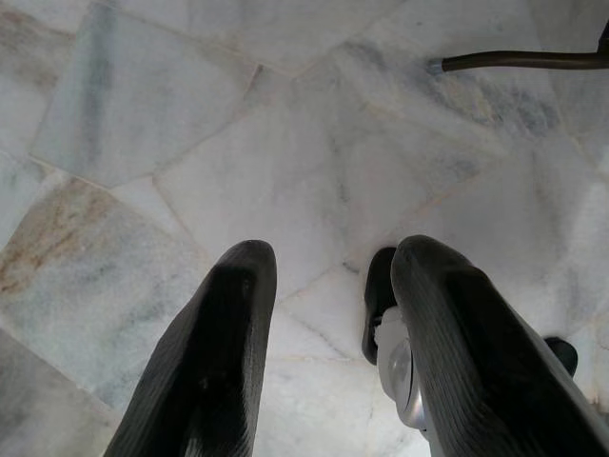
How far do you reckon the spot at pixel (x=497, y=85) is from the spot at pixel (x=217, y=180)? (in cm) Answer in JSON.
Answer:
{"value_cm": 52.3}
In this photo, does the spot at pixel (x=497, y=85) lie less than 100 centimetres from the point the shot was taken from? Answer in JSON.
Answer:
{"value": true}
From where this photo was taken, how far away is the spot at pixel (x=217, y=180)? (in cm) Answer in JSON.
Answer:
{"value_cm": 70.4}
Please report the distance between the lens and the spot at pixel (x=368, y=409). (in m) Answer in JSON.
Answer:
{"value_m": 0.677}
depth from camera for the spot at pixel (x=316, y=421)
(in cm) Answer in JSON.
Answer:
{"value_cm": 68.1}
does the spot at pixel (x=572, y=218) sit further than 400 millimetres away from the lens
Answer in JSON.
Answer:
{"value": true}
